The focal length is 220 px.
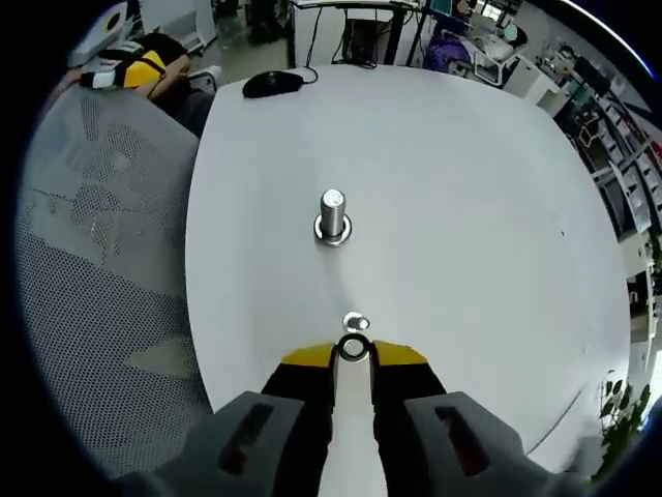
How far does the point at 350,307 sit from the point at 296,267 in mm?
64

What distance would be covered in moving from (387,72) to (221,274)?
19.50 inches

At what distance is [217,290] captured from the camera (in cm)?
19.4

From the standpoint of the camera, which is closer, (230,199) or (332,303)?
(332,303)

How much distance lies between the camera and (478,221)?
0.242m

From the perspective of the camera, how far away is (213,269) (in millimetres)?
200

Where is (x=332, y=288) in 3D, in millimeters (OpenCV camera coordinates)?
(-11, 38, 204)

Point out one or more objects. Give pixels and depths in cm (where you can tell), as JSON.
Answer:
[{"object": "white table", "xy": [476, 186], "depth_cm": 26.2}, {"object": "threaded stud", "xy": [332, 213], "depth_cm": 16.5}, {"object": "small washer", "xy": [353, 348]}]

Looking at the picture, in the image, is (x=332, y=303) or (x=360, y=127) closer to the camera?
(x=332, y=303)

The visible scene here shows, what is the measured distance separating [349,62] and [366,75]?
0.076 m

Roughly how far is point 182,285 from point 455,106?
55.8 centimetres

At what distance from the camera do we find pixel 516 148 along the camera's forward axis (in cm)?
31.8

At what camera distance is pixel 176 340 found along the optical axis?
181 mm

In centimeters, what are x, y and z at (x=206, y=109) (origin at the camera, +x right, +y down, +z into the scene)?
(-50.5, -51.0, 56.2)

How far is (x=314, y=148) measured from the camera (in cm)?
26.1

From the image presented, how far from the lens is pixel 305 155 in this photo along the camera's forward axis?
10.06 inches

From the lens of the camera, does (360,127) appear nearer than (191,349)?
No

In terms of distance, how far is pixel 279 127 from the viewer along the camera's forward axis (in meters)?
0.273
